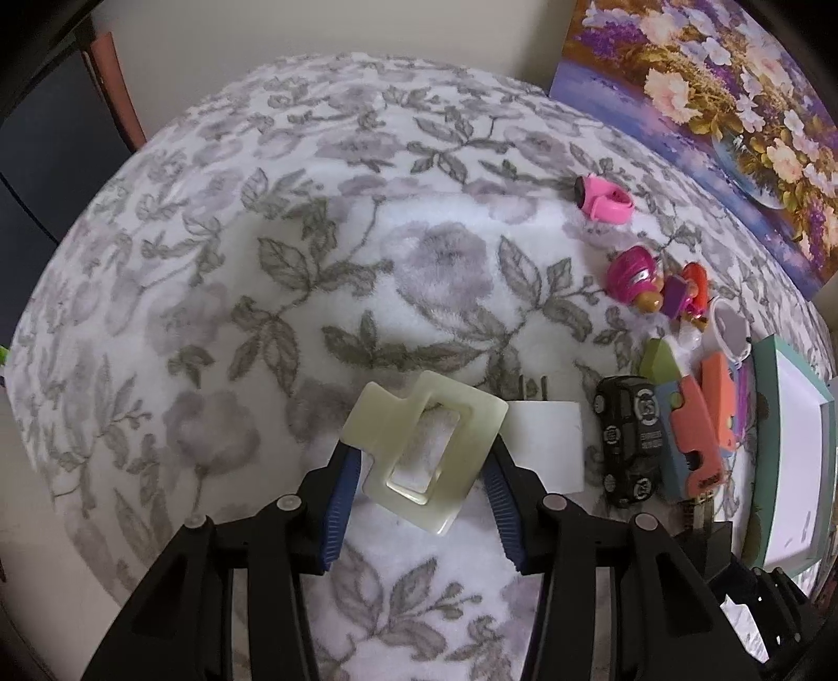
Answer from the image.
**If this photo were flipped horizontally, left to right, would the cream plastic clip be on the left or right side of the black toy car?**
Right.

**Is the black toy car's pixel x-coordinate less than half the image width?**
No.

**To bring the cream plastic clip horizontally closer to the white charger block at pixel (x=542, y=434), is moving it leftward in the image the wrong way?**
Yes.

